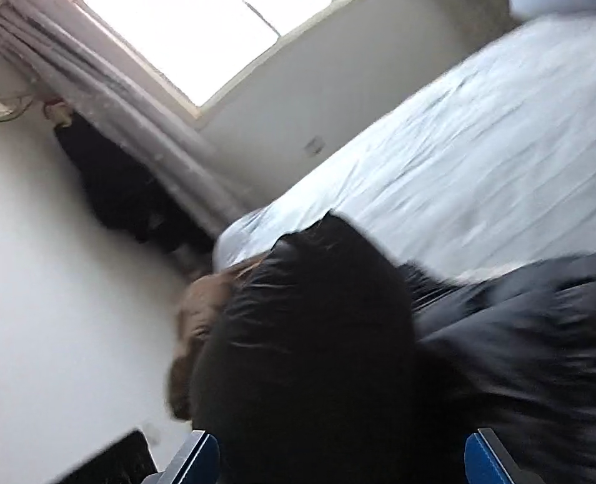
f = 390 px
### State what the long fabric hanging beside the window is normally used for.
blocking light and giving privacy

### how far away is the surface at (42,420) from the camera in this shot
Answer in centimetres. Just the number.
96.2

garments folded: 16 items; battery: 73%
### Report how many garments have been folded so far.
16 items

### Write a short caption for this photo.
Tilted view of a bedroom

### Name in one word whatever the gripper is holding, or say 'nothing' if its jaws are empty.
nothing

